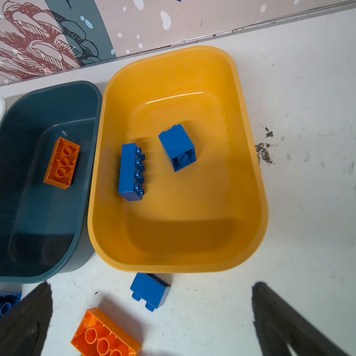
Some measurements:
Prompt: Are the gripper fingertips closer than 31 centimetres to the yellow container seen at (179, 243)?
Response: Yes

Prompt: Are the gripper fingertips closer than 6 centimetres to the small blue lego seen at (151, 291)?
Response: No

